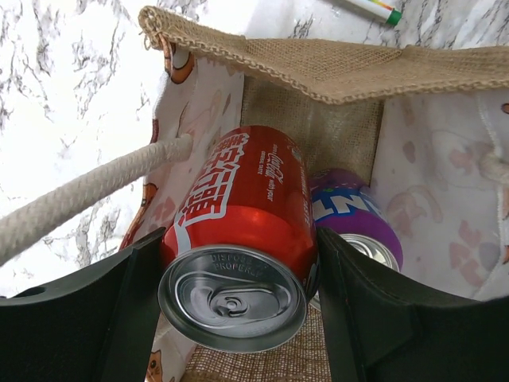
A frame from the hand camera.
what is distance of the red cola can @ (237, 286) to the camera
about 111 mm
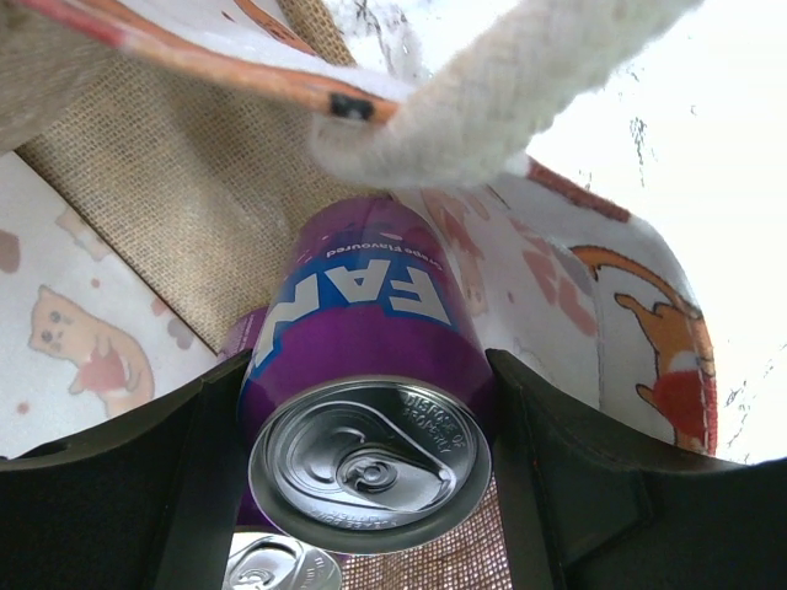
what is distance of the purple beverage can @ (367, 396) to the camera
about 101 mm
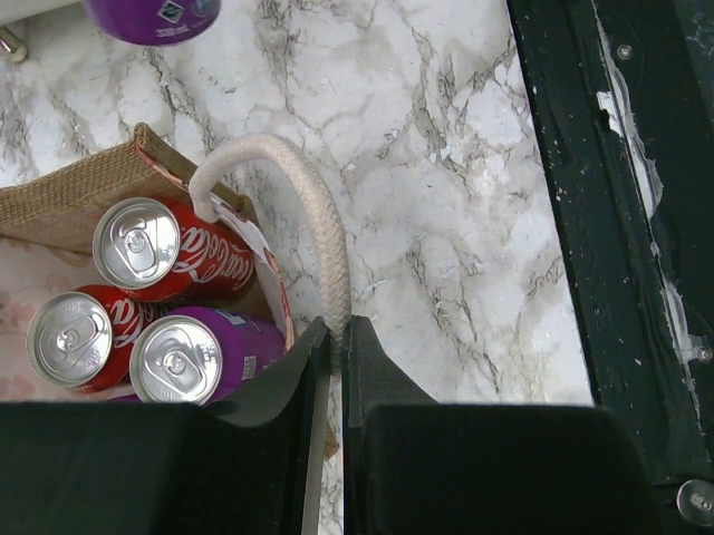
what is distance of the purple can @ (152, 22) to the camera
about 198 mm
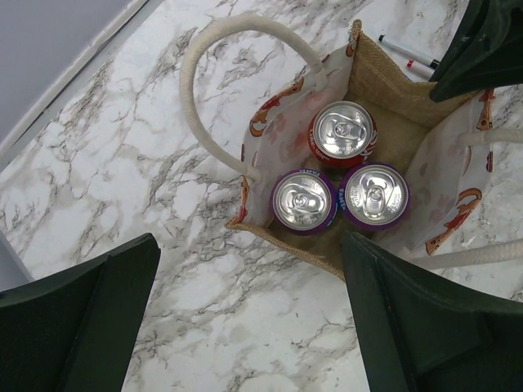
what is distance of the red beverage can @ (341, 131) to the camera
about 292 mm
